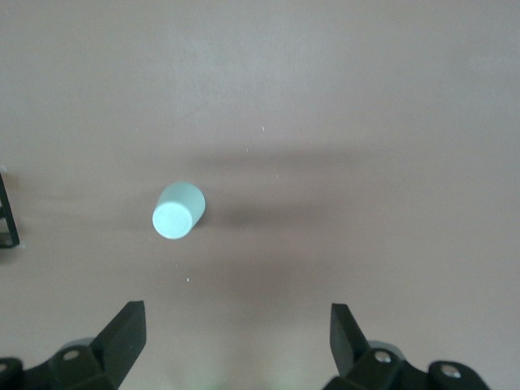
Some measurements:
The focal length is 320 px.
required TCP move to reach the light blue cup: 3.9 inches left, 0.6 inches up and 11.1 inches forward
